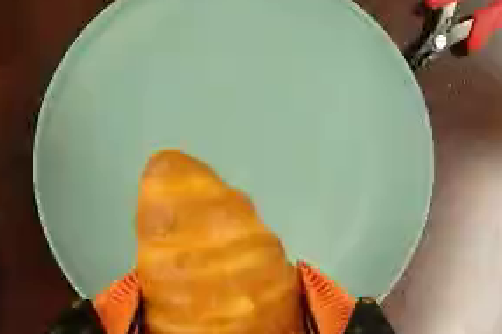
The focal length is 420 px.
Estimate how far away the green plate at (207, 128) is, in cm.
27.1
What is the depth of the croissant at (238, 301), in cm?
15.8
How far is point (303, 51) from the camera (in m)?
0.274
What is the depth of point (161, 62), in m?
0.268
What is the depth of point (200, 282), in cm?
14.8
